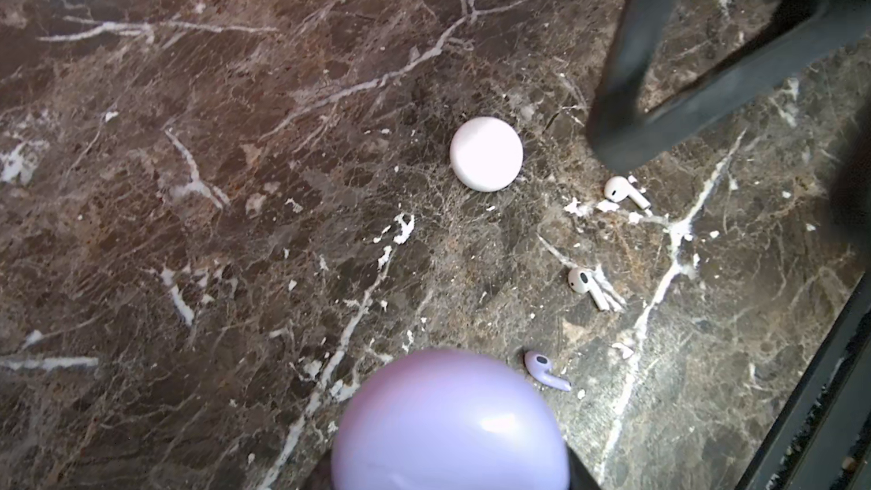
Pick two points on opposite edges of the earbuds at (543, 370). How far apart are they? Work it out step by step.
Actual size ~ 3.3 cm
Edge pixels: (524, 351), (564, 391)
Apparent size = sqrt((564 - 524)**2 + (391 - 351)**2) = 57 px
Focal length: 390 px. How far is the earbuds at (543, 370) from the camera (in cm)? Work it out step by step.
Distance from the camera = focal length * actual size / apparent size = 390 * 3.3 / 57 = 22.6 cm
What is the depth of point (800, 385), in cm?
25.4
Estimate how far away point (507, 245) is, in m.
0.26
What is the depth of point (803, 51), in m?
0.10
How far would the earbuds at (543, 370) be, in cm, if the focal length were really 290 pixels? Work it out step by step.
Distance from the camera = focal length * actual size / apparent size = 290 * 3.3 / 57 = 16.8 cm
